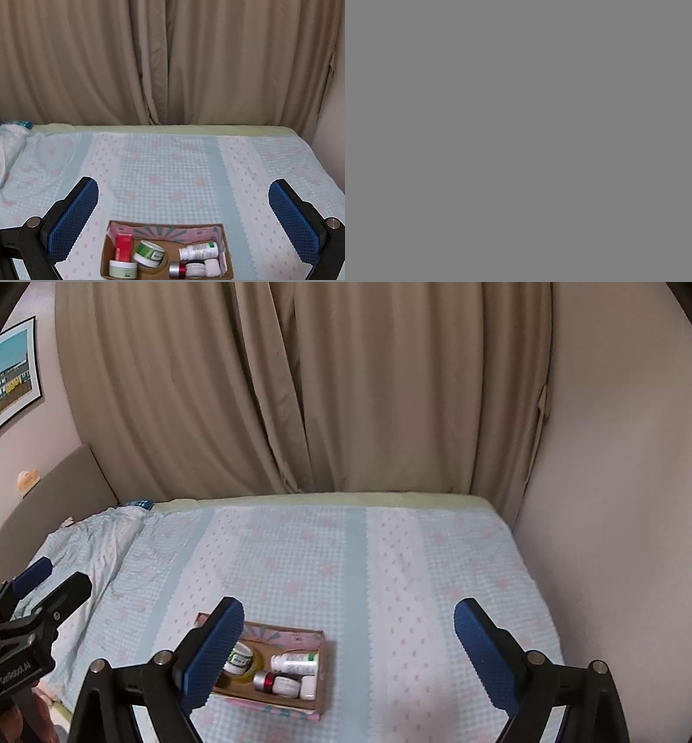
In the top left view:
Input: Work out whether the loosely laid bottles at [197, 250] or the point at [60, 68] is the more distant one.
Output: the point at [60, 68]
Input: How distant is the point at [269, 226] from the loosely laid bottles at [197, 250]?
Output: approximately 26.1 cm
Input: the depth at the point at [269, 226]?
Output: approximately 57.2 cm
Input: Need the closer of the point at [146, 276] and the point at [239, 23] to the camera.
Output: the point at [146, 276]
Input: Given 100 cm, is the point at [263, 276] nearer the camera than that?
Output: yes
